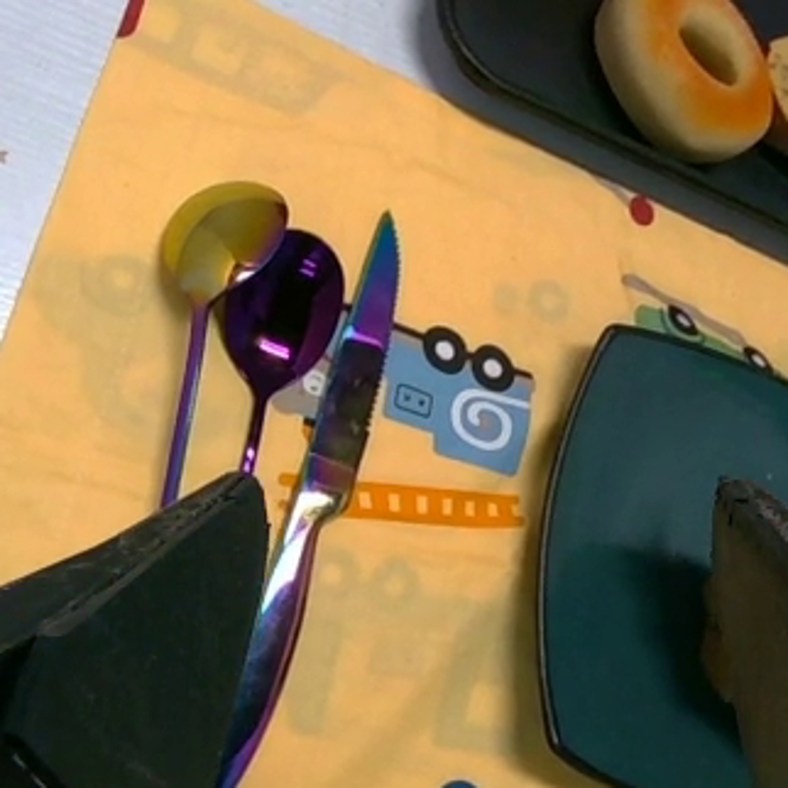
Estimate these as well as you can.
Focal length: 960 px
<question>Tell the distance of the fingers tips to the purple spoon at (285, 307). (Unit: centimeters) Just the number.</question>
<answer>19.4</answer>
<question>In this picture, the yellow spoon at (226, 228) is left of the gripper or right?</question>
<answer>left</answer>
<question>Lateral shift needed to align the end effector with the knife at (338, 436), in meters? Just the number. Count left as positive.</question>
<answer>+0.059</answer>
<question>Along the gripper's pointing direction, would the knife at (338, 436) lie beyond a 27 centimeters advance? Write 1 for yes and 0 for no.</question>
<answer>0</answer>
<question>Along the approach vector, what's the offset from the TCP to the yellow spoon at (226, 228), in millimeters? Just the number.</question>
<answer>166</answer>
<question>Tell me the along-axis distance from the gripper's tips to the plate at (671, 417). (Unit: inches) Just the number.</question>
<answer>6.4</answer>
